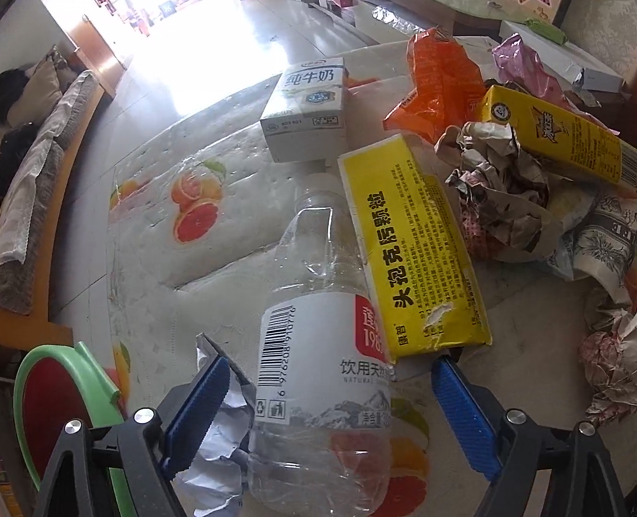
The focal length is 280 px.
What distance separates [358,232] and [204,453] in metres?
0.13

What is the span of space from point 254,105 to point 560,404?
353mm

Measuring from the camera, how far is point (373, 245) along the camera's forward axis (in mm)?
125

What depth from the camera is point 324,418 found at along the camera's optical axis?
0.08 m

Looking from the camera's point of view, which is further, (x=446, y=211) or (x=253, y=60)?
(x=253, y=60)

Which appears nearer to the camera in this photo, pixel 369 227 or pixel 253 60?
pixel 369 227

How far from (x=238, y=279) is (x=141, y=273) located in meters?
0.10

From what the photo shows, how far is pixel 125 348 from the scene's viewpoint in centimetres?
17.8

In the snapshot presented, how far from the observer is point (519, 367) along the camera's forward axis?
0.413 feet

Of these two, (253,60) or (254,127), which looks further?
(253,60)

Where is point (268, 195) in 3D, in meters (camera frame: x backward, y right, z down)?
(-0.200, -0.036, -0.047)

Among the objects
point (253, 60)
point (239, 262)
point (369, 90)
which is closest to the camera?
point (239, 262)

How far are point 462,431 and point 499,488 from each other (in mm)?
37

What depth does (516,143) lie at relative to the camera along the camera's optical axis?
11.0 cm

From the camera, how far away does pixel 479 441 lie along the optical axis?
0.06 m

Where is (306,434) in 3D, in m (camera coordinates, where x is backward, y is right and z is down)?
(-0.080, -0.005, 0.058)

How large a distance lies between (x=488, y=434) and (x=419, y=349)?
0.05m

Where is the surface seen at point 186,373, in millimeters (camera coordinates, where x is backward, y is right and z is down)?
(-163, -90, 75)

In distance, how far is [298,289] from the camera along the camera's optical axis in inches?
4.57

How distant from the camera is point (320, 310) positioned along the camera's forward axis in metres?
0.10

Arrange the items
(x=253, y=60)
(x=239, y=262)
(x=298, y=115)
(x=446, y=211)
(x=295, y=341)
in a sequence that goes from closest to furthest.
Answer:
(x=295, y=341) < (x=446, y=211) < (x=298, y=115) < (x=239, y=262) < (x=253, y=60)

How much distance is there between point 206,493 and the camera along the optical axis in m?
0.09

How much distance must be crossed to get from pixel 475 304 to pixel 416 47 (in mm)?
191
